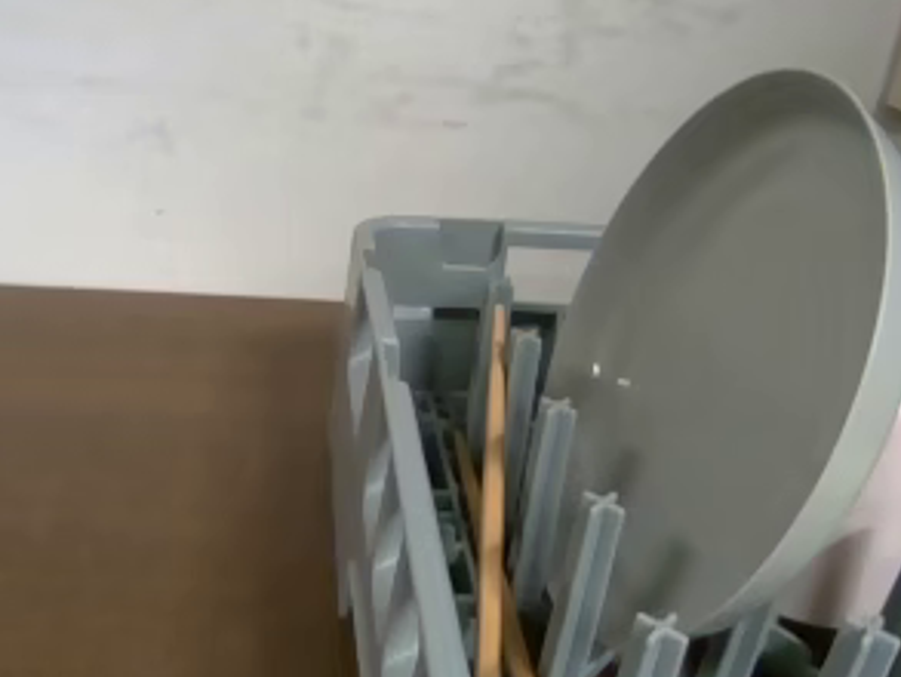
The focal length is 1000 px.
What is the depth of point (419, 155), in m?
0.581
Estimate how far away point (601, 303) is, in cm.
38.2
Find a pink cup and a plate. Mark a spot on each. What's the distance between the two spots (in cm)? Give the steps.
Pink cup: at (837, 592), depth ≈ 33.8 cm
Plate: at (733, 349), depth ≈ 32.2 cm
Offset in the image plane ≈ 9.2 cm
Depth offset = 33.8 − 32.2 = 1.6 cm
Distance = √(offset in the image plane² + depth offset²) = √(9.2² + 1.6²) = 9.3 cm
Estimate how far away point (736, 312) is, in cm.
32.3
